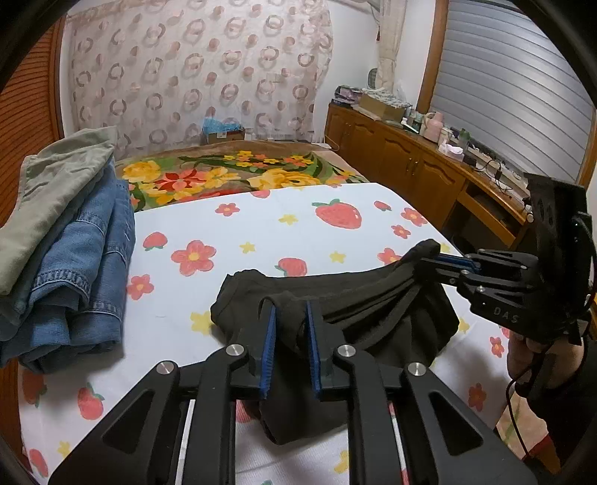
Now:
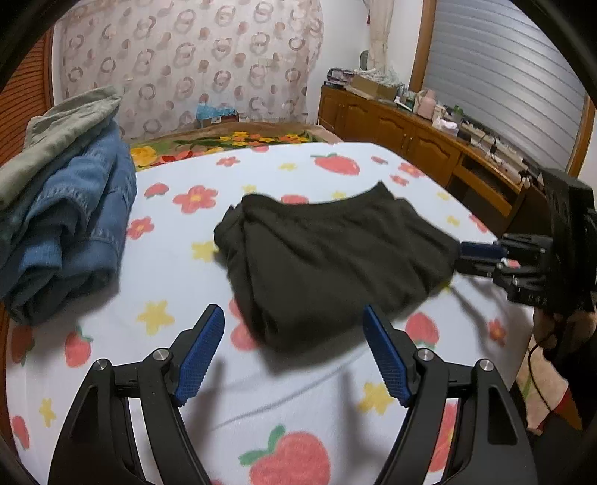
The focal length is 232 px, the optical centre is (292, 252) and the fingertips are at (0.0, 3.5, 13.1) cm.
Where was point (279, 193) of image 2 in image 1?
[277, 258]
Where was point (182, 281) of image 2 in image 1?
[182, 353]
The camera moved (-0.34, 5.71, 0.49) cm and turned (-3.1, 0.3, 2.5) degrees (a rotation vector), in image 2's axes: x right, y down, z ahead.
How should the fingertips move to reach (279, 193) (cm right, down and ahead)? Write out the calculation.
In image 1: (277, 258)
Lens distortion: small
Without the rotation = (277, 258) rotated by (3.1, -0.3, -2.5) degrees = (276, 246)
Parallax in y = 246 - 193 = 53 px
Pixels from centre = 246 - 252 = -6 px
Depth = (focal length × move down - pixels from centre × move ahead) / parallax = (232 × 5.71 - (-6) × 0.49) / 53 = (1324.72 - (-2.94)) / 53 = 1327.66 / 53 = 25.1 cm
Right of the camera = (x - centre x) × depth / focal length = (279 - 292) × 25.1 / 232 = -1.4 cm
Down from the camera = (y - centre y) × depth / focal length = (193 - 252) × 25.1 / 232 = -6.4 cm
From the fingertips = (right, down, depth) - fingertips = (-1.4, -6.4, 25.1) - (0.0, 3.5, 13.1) = (-1.4, -9.9, 12.0) cm
Is that point where the fingertips would close? no
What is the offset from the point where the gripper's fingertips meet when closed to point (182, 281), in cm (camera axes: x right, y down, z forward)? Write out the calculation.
In image 1: (182, 353)
Lens distortion: too large to triangulate
Estimated depth ≈ 16.4 cm
Right of the camera ≈ -8.5 cm
Down from the camera ≈ 2.3 cm
From the fingertips = (right, down, depth) - fingertips = (-8.5, 2.3, 16.4) - (0.0, 3.5, 13.1) = (-8.5, -1.2, 3.3) cm
Is that point where the fingertips would close? no
